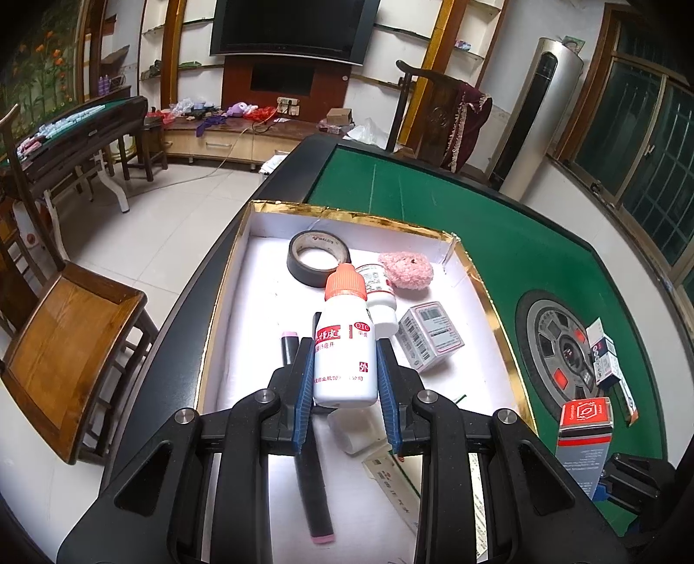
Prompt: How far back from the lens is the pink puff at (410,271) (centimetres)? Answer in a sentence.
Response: Along the camera's viewing axis, the pink puff at (410,271) is 24.0 cm out.

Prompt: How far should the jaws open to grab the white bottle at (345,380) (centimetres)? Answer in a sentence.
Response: The white bottle at (345,380) has a width of 2.5 cm.

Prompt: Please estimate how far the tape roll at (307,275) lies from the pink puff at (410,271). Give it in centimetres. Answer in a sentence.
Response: The distance of the tape roll at (307,275) from the pink puff at (410,271) is about 9.3 cm.

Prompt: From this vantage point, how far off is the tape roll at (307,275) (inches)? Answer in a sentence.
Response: The camera sees the tape roll at (307,275) at a depth of 8.9 in.

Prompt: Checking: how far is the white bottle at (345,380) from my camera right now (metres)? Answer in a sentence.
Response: Measured from the camera, the white bottle at (345,380) is 0.096 m away.

